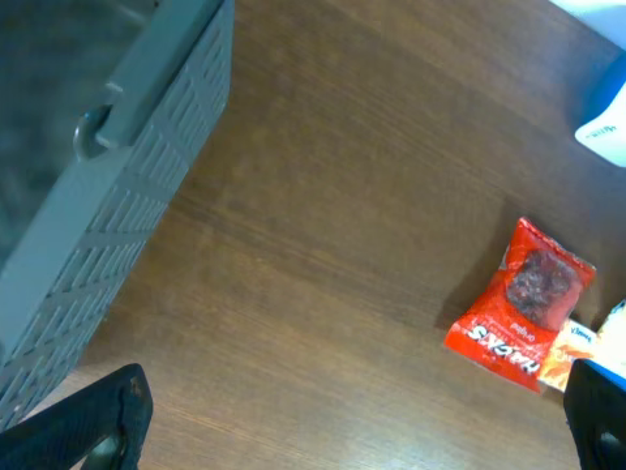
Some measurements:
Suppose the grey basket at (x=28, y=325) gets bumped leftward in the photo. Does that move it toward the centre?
no

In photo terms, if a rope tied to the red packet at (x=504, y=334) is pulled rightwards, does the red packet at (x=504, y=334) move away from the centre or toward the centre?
away from the centre

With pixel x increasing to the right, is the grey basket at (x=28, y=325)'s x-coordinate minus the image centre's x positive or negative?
negative

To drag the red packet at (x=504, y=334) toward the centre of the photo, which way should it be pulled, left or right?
left

